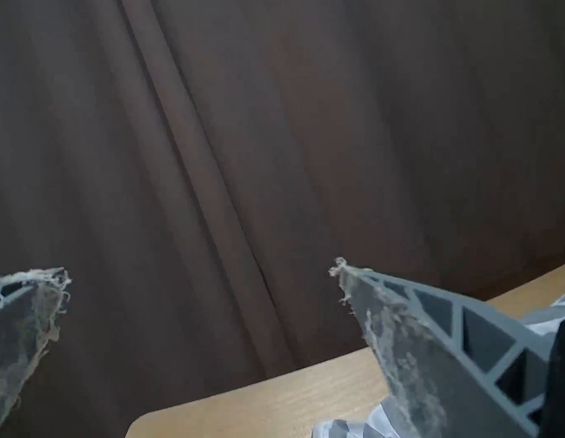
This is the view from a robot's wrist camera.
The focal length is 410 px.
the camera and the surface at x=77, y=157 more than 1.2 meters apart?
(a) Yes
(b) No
b
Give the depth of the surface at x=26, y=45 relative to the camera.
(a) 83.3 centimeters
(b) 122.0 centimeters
a
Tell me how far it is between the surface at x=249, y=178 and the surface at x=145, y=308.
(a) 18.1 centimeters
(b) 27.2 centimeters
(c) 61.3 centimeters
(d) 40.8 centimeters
d
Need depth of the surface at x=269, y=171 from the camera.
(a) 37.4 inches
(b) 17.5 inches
a
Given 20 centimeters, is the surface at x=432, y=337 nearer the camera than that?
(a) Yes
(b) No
a
